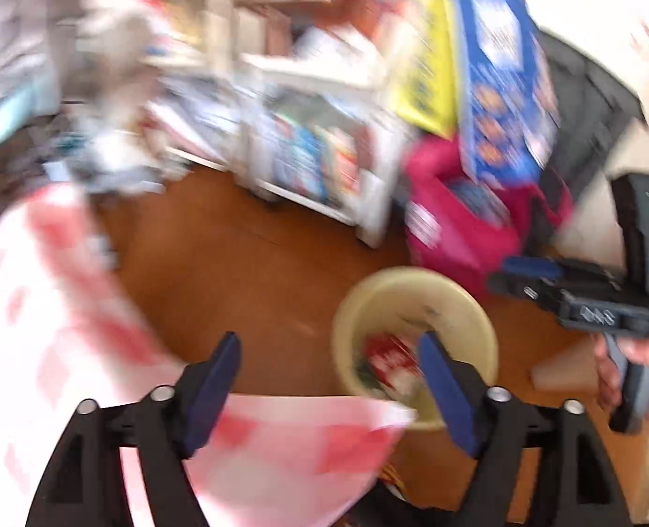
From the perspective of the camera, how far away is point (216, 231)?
2.494ft

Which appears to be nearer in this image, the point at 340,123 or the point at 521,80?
the point at 521,80

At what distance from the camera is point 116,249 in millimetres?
707

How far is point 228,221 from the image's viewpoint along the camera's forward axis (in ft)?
2.561

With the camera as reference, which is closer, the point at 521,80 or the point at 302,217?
the point at 521,80

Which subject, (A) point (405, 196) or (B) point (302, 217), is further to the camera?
(B) point (302, 217)

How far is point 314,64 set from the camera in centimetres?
37.4

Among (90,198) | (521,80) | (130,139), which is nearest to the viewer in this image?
(521,80)

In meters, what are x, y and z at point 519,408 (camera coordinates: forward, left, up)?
(0.063, -0.057, -0.043)

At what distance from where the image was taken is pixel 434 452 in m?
0.465

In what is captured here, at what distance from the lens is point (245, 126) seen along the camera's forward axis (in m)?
0.622

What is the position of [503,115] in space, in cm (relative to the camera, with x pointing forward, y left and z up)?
(27.7, -22.5, 18.6)

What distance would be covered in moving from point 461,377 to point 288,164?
25.56 inches

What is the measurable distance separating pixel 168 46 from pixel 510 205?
0.881m

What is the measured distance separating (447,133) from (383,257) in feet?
1.387

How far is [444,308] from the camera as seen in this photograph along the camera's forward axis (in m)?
0.411

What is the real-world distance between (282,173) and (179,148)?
1.244 ft

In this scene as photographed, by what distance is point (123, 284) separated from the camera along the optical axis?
2.114ft

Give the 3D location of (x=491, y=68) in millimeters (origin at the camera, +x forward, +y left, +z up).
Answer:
(232, -189, 222)

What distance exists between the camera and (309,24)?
1.259 ft

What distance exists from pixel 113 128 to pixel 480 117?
92.7 cm

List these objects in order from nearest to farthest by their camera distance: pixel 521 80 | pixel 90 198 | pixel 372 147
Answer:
pixel 521 80 < pixel 372 147 < pixel 90 198

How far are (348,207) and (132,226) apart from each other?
667 mm
